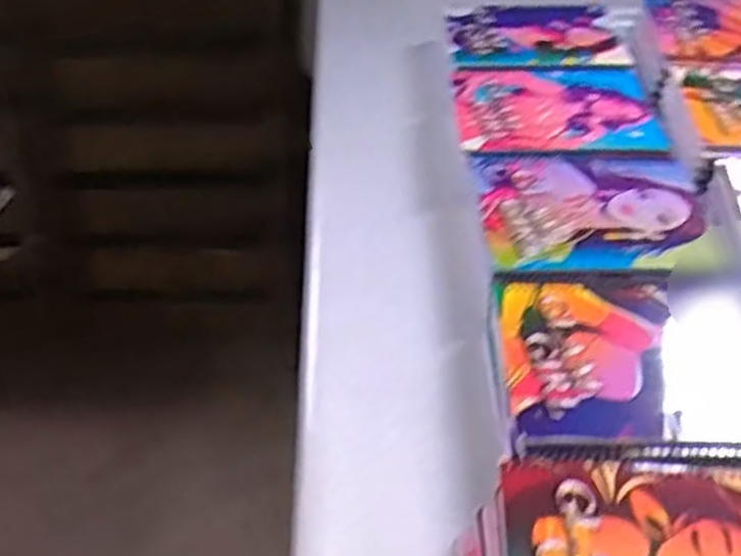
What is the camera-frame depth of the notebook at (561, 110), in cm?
80.8
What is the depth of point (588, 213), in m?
0.690
